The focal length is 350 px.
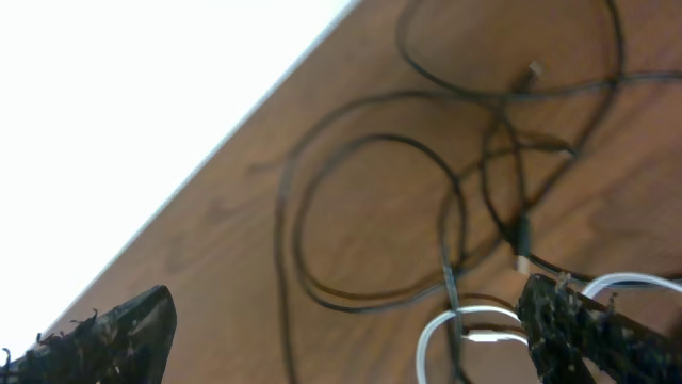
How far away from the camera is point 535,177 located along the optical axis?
27.8 cm

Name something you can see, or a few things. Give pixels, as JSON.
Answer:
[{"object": "white cable", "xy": [489, 337]}, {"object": "black cables", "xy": [368, 219]}]

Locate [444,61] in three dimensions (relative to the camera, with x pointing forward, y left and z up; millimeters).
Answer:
(342, -106, 128)

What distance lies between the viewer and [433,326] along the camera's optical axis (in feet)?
0.930

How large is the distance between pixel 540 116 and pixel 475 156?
0.060 metres

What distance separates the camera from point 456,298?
281mm

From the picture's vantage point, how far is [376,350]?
0.983 feet

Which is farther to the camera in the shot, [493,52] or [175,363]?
[175,363]

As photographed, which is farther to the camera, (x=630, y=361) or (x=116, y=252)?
(x=116, y=252)

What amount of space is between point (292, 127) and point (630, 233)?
328 mm

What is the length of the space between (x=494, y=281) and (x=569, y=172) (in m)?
0.103

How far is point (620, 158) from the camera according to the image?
25.4cm

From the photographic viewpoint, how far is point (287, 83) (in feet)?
1.425

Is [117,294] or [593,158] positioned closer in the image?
[593,158]

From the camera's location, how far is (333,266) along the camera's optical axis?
34.0 centimetres

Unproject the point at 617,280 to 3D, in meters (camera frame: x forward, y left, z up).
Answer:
(0.237, -0.194, -0.062)

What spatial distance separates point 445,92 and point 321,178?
153 mm

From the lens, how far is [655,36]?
0.868 feet
